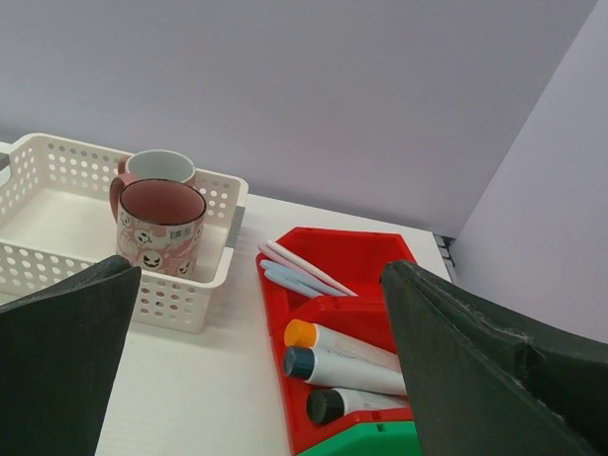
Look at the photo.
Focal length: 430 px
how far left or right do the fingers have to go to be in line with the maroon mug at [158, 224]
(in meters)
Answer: Left by 0.097 meters.
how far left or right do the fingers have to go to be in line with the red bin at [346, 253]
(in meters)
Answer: Right by 0.102 meters.
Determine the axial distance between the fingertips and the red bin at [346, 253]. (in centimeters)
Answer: Roughly 22.6 centimeters.
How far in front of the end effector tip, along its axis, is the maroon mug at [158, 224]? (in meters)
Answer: Roughly 0.167 meters.
